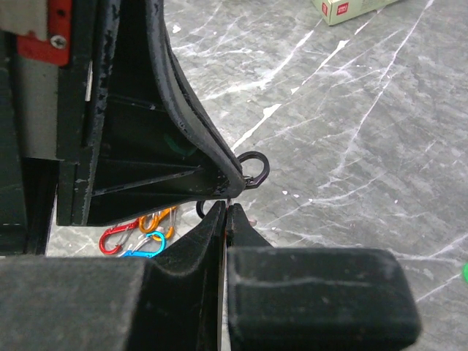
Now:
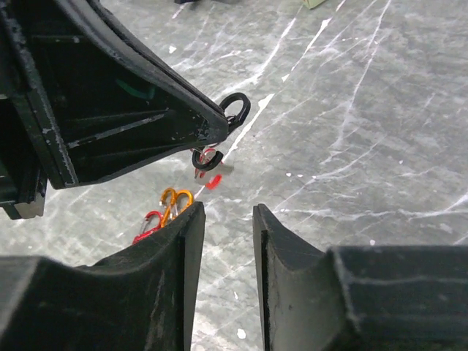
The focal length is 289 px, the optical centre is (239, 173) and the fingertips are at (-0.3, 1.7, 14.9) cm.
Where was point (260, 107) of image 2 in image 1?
[265, 115]
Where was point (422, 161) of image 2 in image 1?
[415, 205]
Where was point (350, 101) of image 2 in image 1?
[356, 130]
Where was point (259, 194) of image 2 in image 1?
[252, 207]
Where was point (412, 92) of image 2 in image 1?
[415, 134]
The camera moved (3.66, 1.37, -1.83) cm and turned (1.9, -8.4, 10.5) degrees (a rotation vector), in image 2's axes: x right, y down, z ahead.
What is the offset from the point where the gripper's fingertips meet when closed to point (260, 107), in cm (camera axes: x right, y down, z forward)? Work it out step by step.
Same point in image 1: (265, 115)
Lens distortion: small
Without the rotation = (265, 115) rotated by (-1.9, 8.4, -10.5) degrees = (298, 116)
Parallax in x = 298 - 260 = 38 px
Pixels from centre = 298 - 239 = 59 px
Depth = (focal length × move right - pixels from centre × move ahead) / parallax = (289 × 3.66 - 59 × (-1.83)) / 38 = (1057.74 - (-107.97)) / 38 = 1165.71 / 38 = 30.7 cm
Right of the camera = (x - centre x) × depth / focal length = (260 - 239) × 30.7 / 289 = 2.2 cm
Down from the camera = (y - centre y) × depth / focal length = (107 - 173) × 30.7 / 289 = -7.0 cm
Offset = (right, down, depth) - fingertips = (2.2, -7.0, 30.7) - (-0.3, 1.7, 14.9) = (2.5, -8.7, 15.8) cm
Would the fingertips close on that exact spot? no
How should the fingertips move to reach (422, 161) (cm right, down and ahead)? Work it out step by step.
Same point in image 1: (415, 205)
Lens distortion: small
Without the rotation = (415, 205) rotated by (-1.9, 8.4, -10.5) degrees = (484, 178)
Parallax in x = 484 - 422 = 62 px
Pixels from centre = 484 - 239 = 245 px
Depth = (focal length × move right - pixels from centre × move ahead) / parallax = (289 × 3.66 - 245 × (-1.83)) / 62 = (1057.74 - (-448.35)) / 62 = 1506.09 / 62 = 24.3 cm
Right of the camera ≈ 15.6 cm
Down from the camera ≈ -1.0 cm
Offset = (right, down, depth) - fingertips = (15.6, -1.0, 24.3) - (-0.3, 1.7, 14.9) = (15.9, -2.7, 9.4) cm
Would the fingertips close on that exact spot? no
